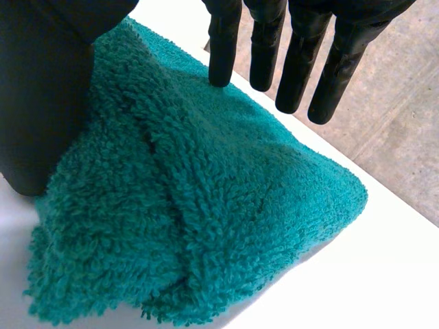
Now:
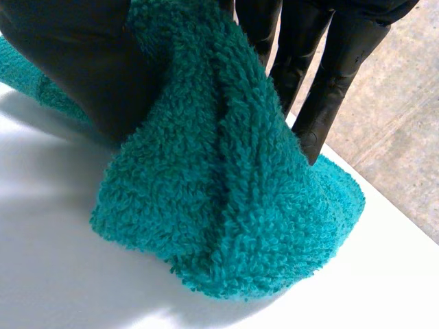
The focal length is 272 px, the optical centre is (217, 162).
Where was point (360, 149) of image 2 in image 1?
[358, 142]
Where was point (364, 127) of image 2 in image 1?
[360, 120]
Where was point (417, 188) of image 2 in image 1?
[416, 176]
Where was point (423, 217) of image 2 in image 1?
[424, 204]
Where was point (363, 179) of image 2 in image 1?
[363, 172]
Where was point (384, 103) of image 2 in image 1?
[377, 96]
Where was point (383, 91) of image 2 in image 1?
[375, 85]
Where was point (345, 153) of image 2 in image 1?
[344, 147]
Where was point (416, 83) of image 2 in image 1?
[407, 75]
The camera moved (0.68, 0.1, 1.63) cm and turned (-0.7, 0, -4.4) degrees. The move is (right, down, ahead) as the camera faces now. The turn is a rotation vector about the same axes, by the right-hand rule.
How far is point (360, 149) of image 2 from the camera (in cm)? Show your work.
In image 1: (358, 142)
Lens distortion: small
Without the rotation = (358, 142) rotated by (0.7, 0, 4.4) degrees = (359, 150)
Shift in x = 359 - 360 = -1 px, too small to triangulate
Depth: about 59.9 cm
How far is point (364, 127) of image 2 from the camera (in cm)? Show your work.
In image 1: (360, 120)
Lens distortion: small
Without the rotation = (360, 120) rotated by (0.7, 0, 4.4) degrees = (363, 128)
Shift in x = 363 - 364 = -1 px, too small to triangulate
Depth: about 59.5 cm
